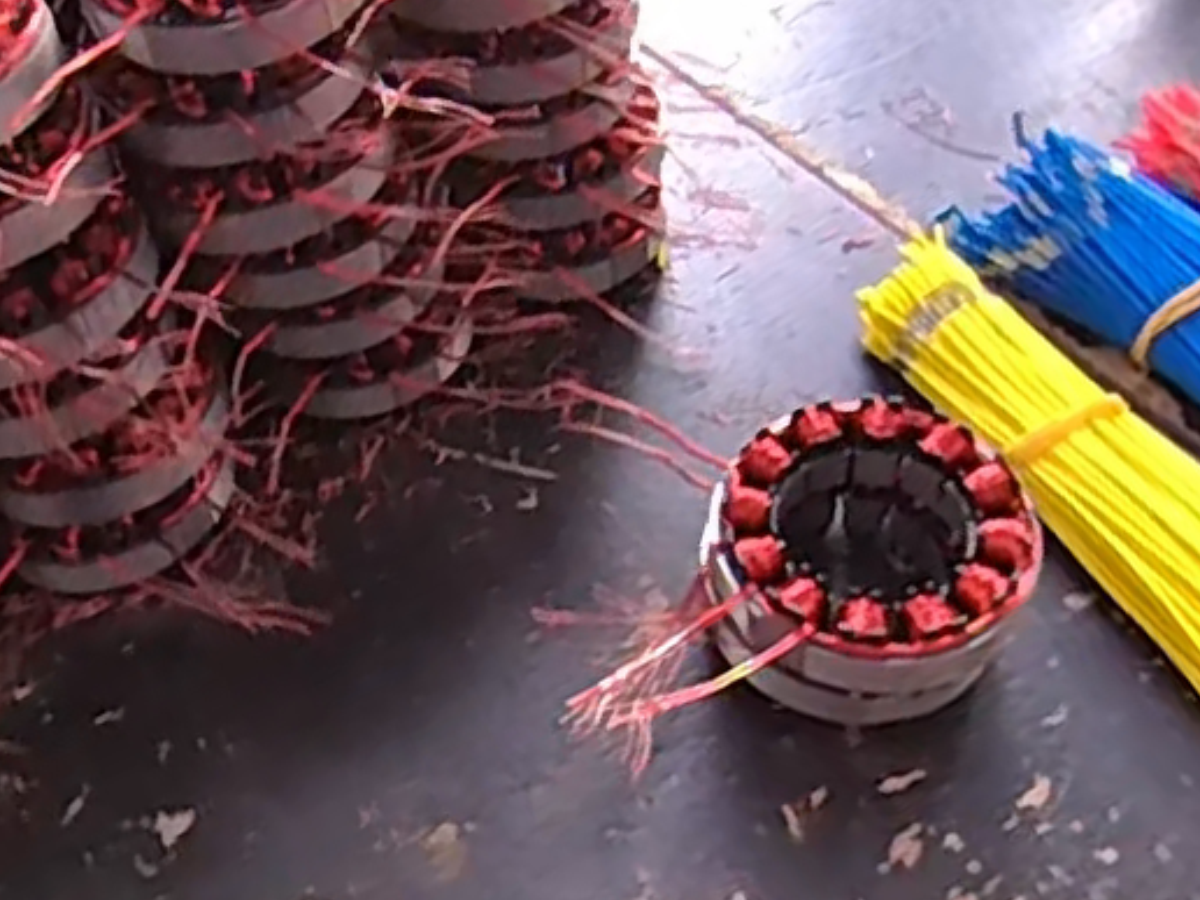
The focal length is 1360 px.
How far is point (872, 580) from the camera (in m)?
0.374
